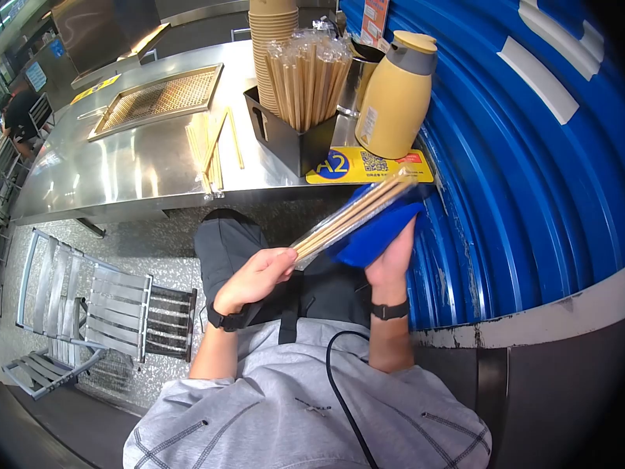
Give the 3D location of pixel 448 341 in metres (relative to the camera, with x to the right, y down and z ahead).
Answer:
(0.321, 0.249, 0.453)

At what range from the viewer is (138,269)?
104.7cm

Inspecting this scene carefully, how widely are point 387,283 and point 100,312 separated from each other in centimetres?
90.9

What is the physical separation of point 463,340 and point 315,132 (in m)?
0.51

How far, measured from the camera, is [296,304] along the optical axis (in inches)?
19.71

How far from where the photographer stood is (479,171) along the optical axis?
35.8cm

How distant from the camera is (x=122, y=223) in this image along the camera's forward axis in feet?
3.81

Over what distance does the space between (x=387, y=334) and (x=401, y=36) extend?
50.8 centimetres

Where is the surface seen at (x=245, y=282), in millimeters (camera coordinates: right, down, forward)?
(-93, 69, 326)

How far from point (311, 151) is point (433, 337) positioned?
0.53 m

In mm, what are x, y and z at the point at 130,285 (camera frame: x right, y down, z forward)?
(-606, 184, 623)

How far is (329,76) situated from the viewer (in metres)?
0.28

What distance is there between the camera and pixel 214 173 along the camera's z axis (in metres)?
0.48

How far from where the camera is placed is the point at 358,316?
0.52 meters

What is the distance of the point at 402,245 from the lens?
329 mm

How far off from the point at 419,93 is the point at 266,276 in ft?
1.44

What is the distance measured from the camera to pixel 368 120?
1.491ft
